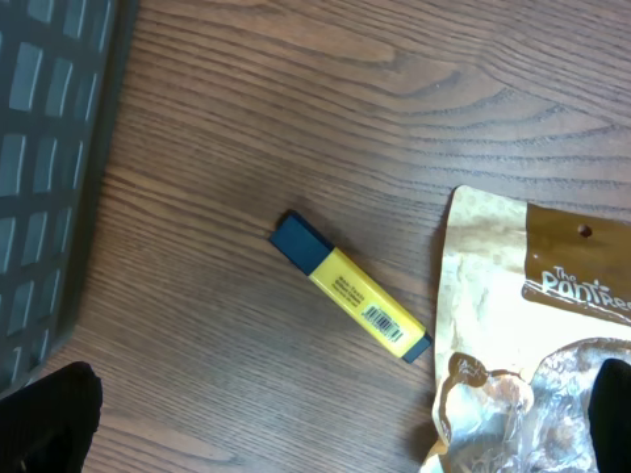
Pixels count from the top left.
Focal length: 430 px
Measured from the camera, point (429, 168) is 25.4 centimetres away.
How much farther point (143, 239) is than point (67, 246) from the camera: 4.1 centimetres.
In camera coordinates, point (539, 380) has a depth of 23.9 centimetres.
